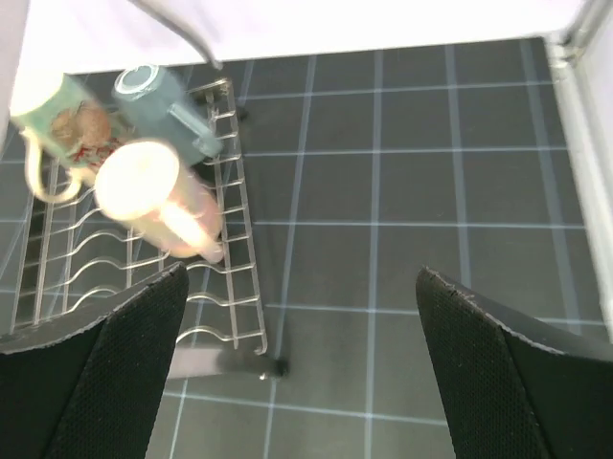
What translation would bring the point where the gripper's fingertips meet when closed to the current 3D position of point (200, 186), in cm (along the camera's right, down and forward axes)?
(-11.3, -6.3, 25.3)

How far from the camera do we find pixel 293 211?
495mm

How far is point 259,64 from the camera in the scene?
2.026 feet

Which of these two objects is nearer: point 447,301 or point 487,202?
point 447,301

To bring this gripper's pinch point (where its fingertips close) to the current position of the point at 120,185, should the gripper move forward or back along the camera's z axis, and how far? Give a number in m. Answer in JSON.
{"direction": "forward", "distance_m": 0.201}

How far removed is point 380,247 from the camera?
0.455 m

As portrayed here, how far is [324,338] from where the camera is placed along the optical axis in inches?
16.67

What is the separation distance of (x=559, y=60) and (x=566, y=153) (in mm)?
162

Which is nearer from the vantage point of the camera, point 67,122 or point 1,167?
point 67,122

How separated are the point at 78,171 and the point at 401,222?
40.9 cm

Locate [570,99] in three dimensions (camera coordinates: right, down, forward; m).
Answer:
(0.350, -0.173, 0.495)

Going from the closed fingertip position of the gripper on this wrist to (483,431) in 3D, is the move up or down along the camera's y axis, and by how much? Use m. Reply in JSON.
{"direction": "down", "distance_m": 0.033}

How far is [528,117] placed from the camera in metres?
0.494

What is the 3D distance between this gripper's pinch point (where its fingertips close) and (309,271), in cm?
31.1

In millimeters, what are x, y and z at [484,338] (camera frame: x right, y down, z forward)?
(44, 27, 93)

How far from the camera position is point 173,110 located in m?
0.419

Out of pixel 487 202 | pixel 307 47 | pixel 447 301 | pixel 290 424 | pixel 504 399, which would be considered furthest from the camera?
pixel 307 47

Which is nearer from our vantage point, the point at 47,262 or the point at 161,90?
the point at 161,90

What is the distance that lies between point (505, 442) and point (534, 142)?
1.609 ft

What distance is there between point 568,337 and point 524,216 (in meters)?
0.412

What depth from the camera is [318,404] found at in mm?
397

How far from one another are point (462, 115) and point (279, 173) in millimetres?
264

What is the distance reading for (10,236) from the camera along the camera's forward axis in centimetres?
55.8

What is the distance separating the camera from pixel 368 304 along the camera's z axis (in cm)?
43.1

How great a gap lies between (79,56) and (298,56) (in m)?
0.401

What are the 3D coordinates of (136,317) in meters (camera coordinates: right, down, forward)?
(-0.048, 0.025, 0.105)

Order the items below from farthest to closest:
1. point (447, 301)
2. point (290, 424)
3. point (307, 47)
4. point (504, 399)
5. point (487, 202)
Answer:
point (307, 47) → point (487, 202) → point (290, 424) → point (447, 301) → point (504, 399)
